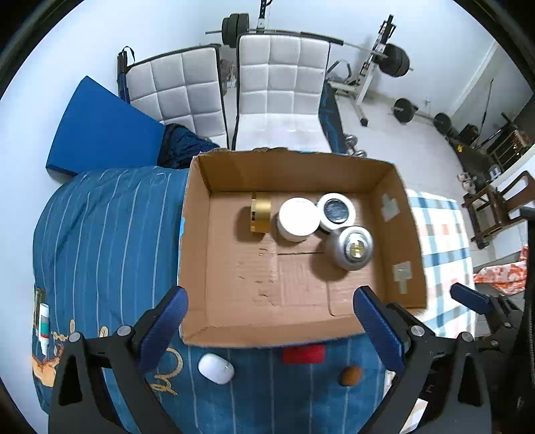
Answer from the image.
What is the true 3D distance from the white round lid near (298, 213) to the cardboard box near (257, 289) (cm)? Number only. -> 14.3
Could you tell me the width of the white round lid near (298, 213) (cm)? Number only. -> 6.9
What's the camera's distance to the white round lid near (298, 213) (cm)? Number only. -> 33.7
Camera distance of the cardboard box (cm)? Number only. -> 32.4
